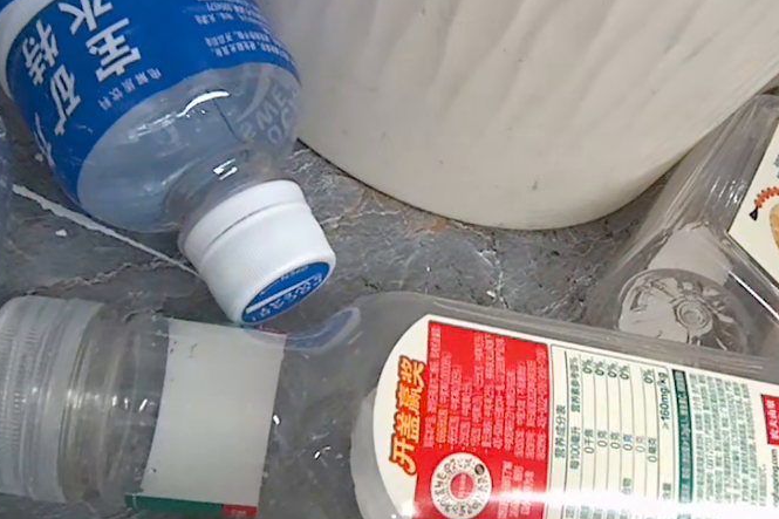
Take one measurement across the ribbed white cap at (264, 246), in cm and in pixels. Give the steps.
Physical size ≈ 2.9 cm
Opposite edges: (208, 285), (312, 215)
Size in pixels = √((312 - 208)² + (285 - 215)²) = 125 px
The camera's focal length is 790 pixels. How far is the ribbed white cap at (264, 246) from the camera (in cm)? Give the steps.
Distance = focal length × physical size / size in pixels = 790 × 2.9 / 125 = 18.3 cm
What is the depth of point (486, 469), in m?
0.167
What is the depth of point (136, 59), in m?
0.174
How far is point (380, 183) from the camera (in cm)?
25.6
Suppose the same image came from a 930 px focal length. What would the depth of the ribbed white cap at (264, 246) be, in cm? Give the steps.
Distance = focal length × physical size / size in pixels = 930 × 2.9 / 125 = 21.6 cm
